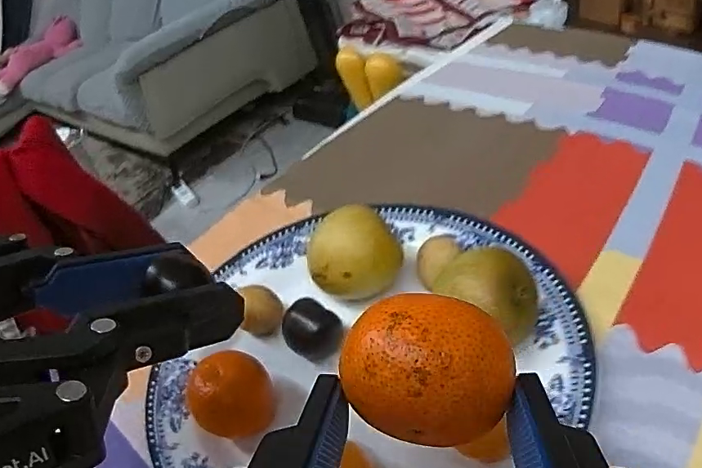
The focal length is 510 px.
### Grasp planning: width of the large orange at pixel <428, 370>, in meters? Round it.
The span of the large orange at pixel <428, 370> from edge to edge is 0.04m.

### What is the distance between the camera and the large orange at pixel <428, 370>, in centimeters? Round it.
The range from the camera to the large orange at pixel <428, 370> is 10cm.

